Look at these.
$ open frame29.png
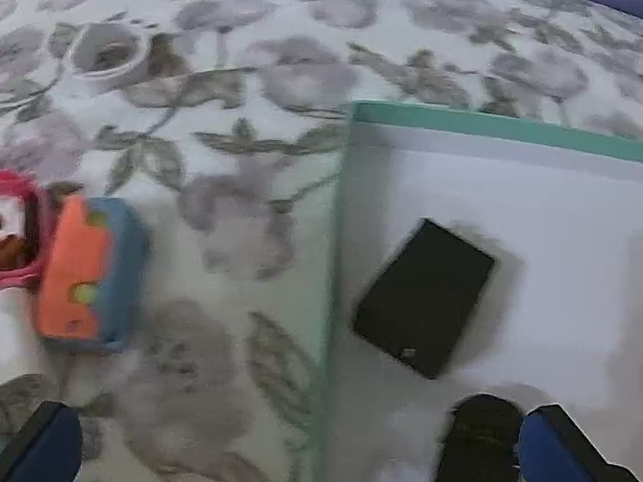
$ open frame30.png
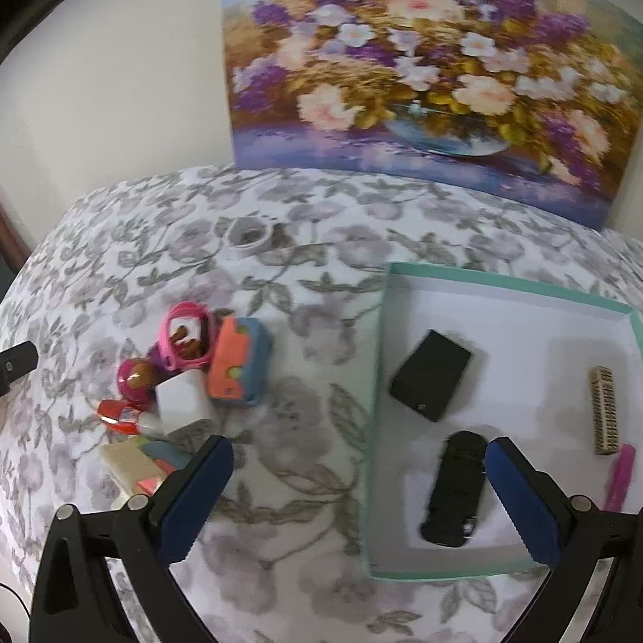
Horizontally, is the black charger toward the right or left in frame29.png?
right

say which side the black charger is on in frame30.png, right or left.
right

